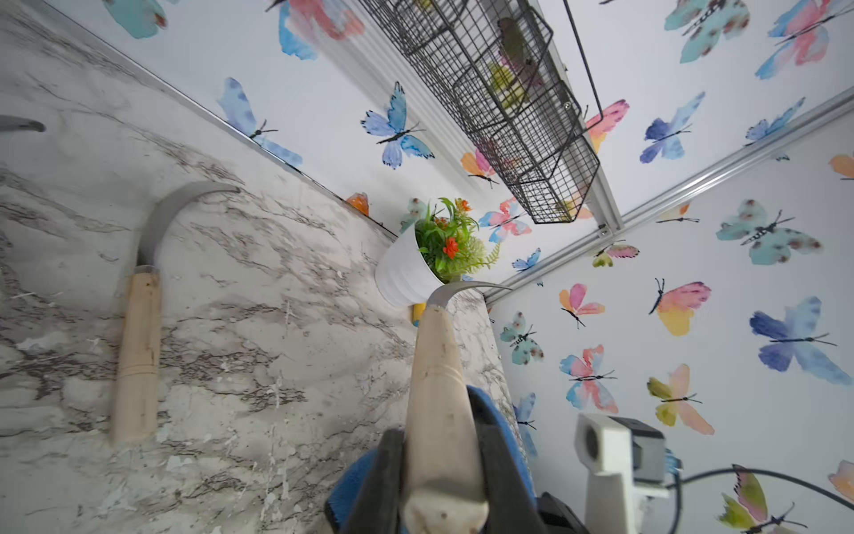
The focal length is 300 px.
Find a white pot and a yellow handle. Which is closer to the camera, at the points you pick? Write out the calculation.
White pot: pixel (404, 277), depth ≈ 47.7 cm
Yellow handle: pixel (134, 401), depth ≈ 21.5 cm
Compare the depths: 21.5 < 47.7
Closer to the camera: yellow handle
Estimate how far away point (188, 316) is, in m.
0.286
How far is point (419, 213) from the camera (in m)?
0.651
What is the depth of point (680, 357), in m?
0.609
